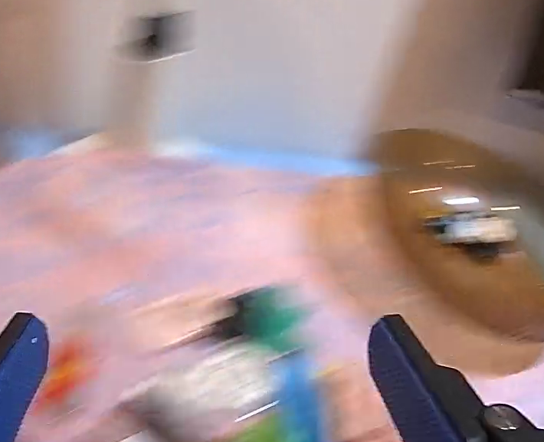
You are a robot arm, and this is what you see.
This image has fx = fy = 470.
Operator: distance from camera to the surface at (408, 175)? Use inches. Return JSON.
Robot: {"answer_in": 17.3}
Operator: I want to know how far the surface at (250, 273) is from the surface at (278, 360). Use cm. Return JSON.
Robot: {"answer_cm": 8.5}
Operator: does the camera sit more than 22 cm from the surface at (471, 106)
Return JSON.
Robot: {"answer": true}
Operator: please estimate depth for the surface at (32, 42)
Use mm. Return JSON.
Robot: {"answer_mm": 371}
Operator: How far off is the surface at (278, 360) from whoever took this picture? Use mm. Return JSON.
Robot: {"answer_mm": 263}
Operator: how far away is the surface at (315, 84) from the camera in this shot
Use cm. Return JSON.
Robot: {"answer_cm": 47.2}
